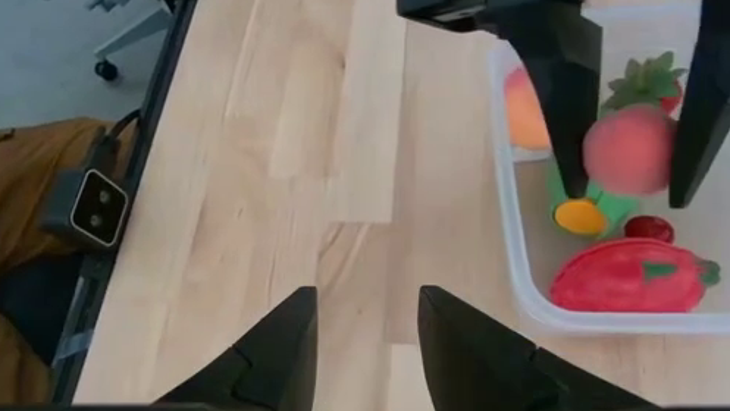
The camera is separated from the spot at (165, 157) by 14.2 in.
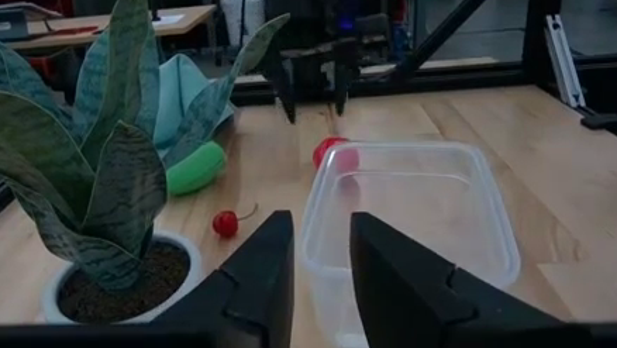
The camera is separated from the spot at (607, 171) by 19.7 in.
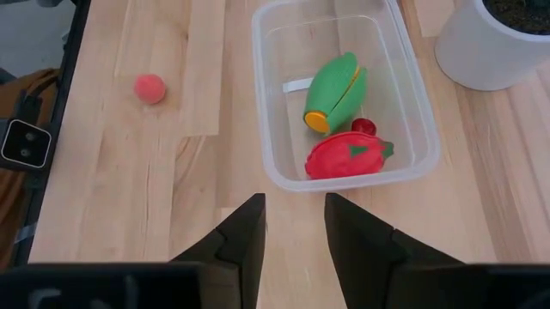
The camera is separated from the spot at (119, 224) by 11.0 in.
